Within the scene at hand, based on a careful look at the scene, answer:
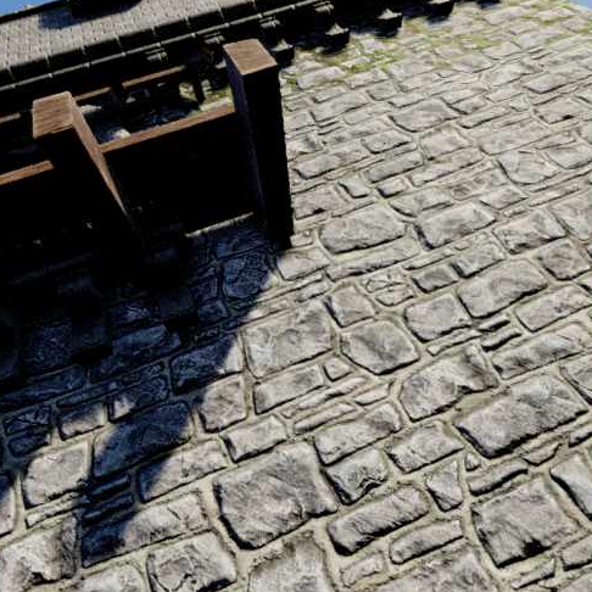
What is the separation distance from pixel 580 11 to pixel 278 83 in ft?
22.4

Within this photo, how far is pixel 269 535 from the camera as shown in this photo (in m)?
2.73

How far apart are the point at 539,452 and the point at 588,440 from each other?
39cm

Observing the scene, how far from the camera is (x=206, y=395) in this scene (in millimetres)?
3368

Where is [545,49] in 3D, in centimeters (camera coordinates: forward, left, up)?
(623, -375, 372)

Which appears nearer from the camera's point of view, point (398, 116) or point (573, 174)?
point (573, 174)

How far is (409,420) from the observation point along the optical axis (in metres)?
3.15

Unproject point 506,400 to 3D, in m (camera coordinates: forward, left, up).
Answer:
(3.20, -1.68, -0.84)

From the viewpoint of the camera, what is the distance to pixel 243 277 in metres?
4.10

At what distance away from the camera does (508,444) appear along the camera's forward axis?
3.01 meters

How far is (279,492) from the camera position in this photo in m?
2.89

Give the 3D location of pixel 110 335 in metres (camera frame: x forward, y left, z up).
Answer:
(3.72, 1.83, -0.39)

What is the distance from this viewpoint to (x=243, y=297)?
394 cm

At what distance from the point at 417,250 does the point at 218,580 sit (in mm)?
3386

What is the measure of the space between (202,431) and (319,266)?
78.6 inches

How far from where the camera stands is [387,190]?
4695 mm

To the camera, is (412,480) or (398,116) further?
(398,116)

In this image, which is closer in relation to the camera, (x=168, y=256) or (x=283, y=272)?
(x=168, y=256)

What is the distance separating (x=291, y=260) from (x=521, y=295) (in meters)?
2.23

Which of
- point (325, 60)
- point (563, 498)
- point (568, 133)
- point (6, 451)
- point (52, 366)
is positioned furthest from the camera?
point (325, 60)

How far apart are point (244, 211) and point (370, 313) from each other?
1954mm

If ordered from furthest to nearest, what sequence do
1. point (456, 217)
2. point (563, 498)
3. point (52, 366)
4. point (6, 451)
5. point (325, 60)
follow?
point (325, 60)
point (456, 217)
point (52, 366)
point (6, 451)
point (563, 498)

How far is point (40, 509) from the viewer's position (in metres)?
2.90
